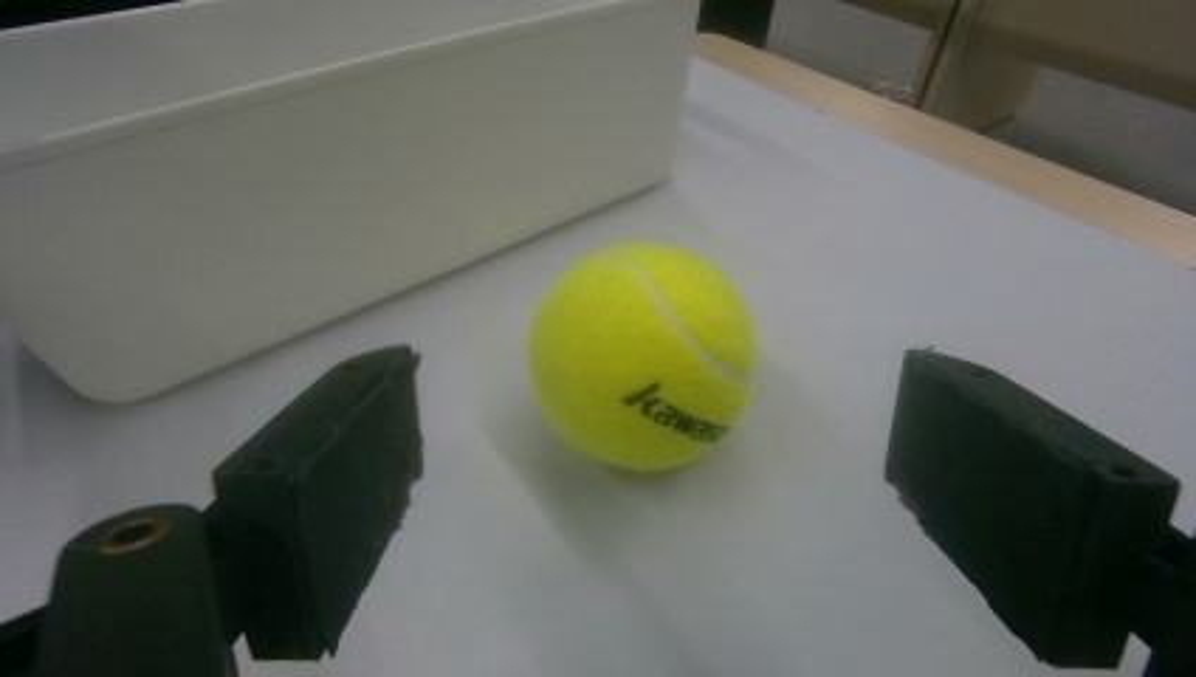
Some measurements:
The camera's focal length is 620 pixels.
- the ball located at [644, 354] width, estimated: 0.064 metres
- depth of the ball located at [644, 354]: 0.154 metres
